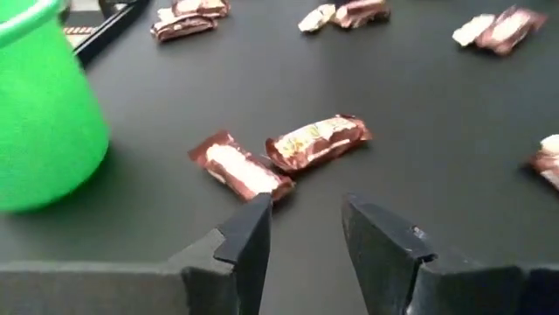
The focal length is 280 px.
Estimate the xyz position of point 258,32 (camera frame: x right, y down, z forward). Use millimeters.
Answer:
(-35, -191, 424)

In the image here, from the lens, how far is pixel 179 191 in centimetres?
23.8

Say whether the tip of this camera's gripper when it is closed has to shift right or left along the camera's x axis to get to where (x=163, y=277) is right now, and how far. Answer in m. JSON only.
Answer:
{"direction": "left", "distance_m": 0.025}

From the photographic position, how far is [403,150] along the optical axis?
0.248m

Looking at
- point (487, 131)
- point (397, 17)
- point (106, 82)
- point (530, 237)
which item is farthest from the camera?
point (397, 17)

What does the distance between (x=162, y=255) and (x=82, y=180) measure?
0.356 ft

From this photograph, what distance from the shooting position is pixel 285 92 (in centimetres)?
31.9

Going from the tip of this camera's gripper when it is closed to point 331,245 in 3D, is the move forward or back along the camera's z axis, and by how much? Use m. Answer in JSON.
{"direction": "forward", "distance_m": 0.086}

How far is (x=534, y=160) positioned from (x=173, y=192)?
29.0cm

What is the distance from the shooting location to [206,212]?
0.222 meters

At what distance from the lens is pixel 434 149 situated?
0.246m

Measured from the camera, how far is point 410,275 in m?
0.063

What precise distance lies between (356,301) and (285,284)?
45 millimetres

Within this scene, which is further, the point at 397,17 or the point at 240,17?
the point at 240,17

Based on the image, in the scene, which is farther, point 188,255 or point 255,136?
point 255,136

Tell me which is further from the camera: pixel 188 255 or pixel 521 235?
pixel 521 235

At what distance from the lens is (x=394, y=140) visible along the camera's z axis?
0.257 m

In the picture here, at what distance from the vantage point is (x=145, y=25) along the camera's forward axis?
1.573ft

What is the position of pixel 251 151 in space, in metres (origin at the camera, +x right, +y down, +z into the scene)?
(-0.028, -0.008, 0.262)

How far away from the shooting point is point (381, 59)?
34.9cm

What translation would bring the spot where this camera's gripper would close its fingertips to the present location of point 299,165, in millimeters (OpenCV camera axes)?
(4, -14, 120)

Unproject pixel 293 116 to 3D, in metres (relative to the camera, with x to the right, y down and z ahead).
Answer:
(0.012, -0.044, 0.289)

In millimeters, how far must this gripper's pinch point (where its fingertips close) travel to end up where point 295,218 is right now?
105

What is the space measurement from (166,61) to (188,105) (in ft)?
0.386

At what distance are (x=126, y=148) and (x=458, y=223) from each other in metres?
0.296

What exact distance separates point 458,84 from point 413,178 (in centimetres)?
15.1

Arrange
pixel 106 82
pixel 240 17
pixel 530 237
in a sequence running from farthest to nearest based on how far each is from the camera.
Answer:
pixel 240 17
pixel 106 82
pixel 530 237
